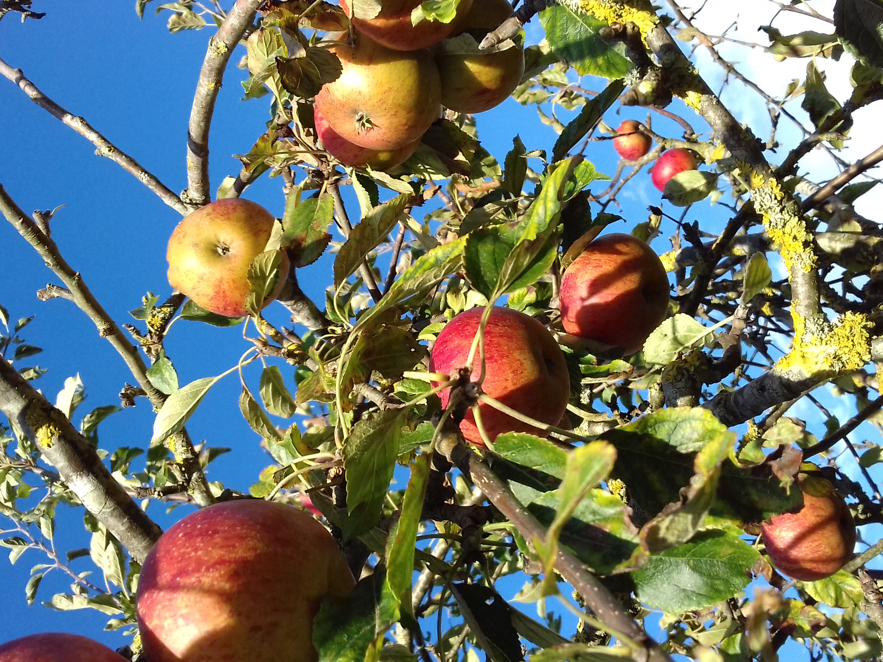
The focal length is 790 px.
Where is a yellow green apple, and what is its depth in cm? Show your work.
Pixel: (220, 255)
Opposite edges: (196, 303), (248, 201)
Apparent size = sqrt((248 - 196)^2 + (303 - 201)^2) = 114 px
True size ≈ 7.5 cm
Distance = focal length * true size / apparent size = 790 * 7.5 / 114 = 52.0 cm
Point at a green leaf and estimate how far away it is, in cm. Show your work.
Pixel: (407, 537)
Opposite edges: (400, 613), (420, 455)
Apparent size = sqrt((420 - 400)^2 + (613 - 455)^2) = 159 px
True size ≈ 6.5 cm
Distance = focal length * true size / apparent size = 790 * 6.5 / 159 = 32.3 cm
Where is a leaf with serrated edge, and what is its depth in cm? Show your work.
Pixel: (695, 573)
Opposite edges: (636, 592), (757, 551)
Apparent size = sqrt((757 - 636)^2 + (592 - 551)^2) = 128 px
True size ≈ 5.5 cm
Distance = focal length * true size / apparent size = 790 * 5.5 / 128 = 33.9 cm
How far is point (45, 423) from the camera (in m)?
0.445
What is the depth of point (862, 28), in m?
0.505
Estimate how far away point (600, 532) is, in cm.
33.7
